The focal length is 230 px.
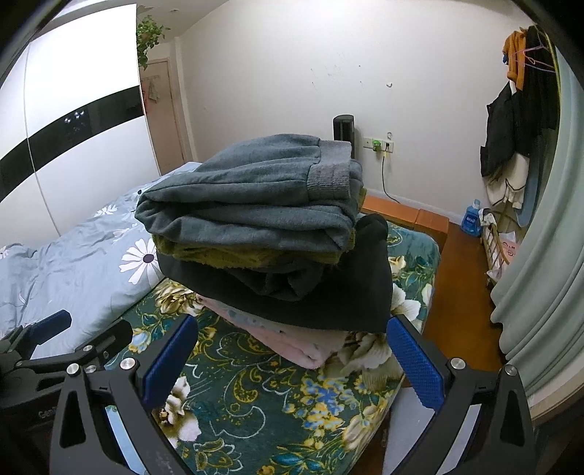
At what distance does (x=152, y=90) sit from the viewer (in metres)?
2.028

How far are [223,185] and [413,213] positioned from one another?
67.4 centimetres

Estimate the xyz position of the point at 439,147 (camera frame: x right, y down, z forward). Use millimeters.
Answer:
(1022, -710, 1171)

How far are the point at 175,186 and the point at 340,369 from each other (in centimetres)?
36.4

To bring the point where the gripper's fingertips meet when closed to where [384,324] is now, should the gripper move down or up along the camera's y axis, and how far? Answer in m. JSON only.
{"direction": "down", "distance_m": 0.054}

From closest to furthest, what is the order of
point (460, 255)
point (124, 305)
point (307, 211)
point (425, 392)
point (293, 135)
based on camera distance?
point (425, 392) → point (307, 211) → point (293, 135) → point (124, 305) → point (460, 255)

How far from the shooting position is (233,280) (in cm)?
30.9

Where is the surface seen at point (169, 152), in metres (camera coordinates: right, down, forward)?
(-1.788, -1.441, 2.730)

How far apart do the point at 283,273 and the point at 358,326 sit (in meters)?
0.115

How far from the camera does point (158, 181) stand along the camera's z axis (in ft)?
3.356

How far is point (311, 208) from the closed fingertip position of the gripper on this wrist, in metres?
0.107

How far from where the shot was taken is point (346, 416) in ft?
0.877

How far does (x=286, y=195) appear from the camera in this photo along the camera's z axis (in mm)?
203

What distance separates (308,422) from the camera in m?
0.266

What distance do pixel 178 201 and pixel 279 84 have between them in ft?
6.527

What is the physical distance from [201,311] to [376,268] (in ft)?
1.217

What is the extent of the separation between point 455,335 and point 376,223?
2.829ft

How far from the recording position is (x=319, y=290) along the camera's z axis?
0.268 meters

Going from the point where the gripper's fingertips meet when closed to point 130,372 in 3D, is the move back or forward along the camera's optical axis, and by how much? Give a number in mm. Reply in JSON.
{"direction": "back", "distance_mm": 70}

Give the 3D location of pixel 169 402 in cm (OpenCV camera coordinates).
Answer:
(-21.5, 26.9, 28.8)

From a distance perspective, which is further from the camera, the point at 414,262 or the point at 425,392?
the point at 414,262

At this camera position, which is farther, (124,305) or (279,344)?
(124,305)

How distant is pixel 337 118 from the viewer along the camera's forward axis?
1361 mm

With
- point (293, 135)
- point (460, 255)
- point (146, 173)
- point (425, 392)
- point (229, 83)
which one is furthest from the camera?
point (229, 83)

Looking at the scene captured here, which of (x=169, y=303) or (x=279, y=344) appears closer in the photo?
(x=279, y=344)

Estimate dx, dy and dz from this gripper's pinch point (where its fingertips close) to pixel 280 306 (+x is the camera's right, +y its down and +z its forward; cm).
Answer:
(-1.4, 3.6, 15.5)

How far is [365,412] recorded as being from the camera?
0.879 feet
